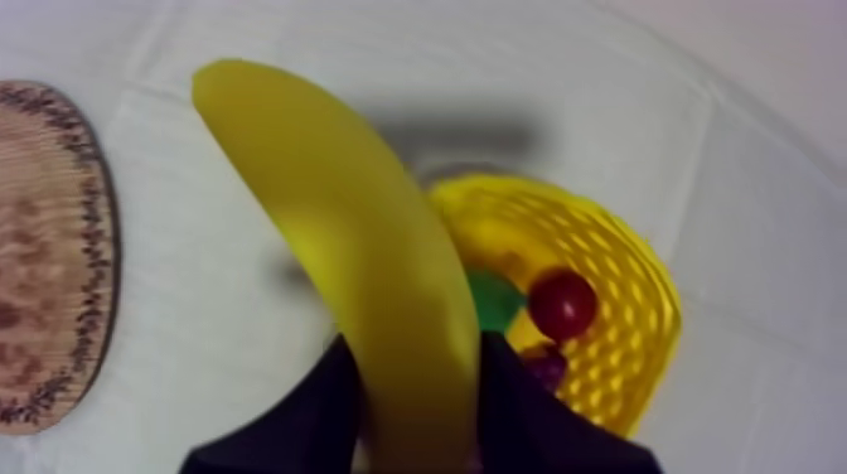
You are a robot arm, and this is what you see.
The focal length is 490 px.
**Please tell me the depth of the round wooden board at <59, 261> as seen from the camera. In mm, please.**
295mm.

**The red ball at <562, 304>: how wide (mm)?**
43mm.

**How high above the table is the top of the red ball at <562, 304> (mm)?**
44mm.

